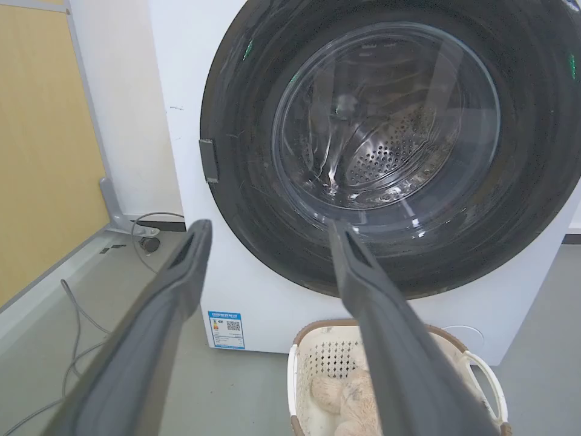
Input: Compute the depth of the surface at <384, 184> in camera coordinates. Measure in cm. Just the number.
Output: 49.0
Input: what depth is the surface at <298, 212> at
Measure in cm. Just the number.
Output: 48.5
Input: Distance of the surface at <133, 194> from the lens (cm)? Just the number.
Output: 111.5
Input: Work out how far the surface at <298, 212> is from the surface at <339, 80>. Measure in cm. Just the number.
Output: 20.5
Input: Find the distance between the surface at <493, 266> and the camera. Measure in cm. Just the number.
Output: 44.4
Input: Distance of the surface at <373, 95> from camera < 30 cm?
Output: No.
